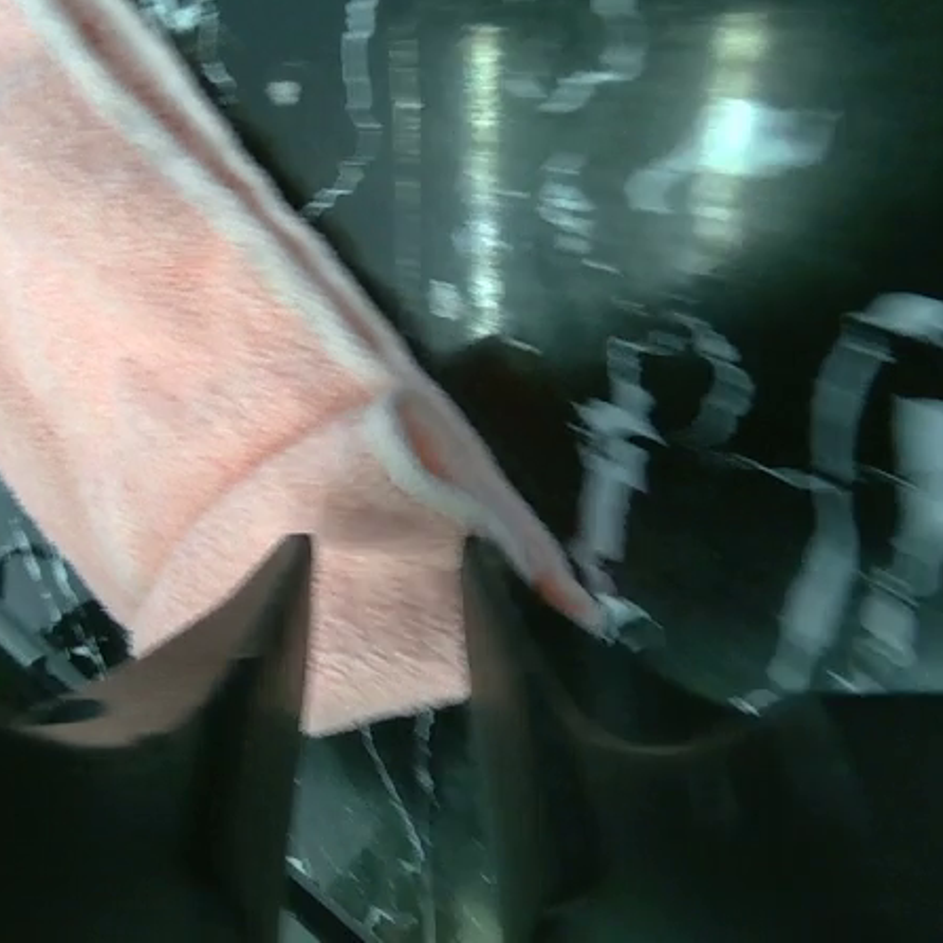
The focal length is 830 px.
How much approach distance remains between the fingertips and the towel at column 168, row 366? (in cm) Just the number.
5.1
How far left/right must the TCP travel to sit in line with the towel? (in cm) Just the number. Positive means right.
-4.9
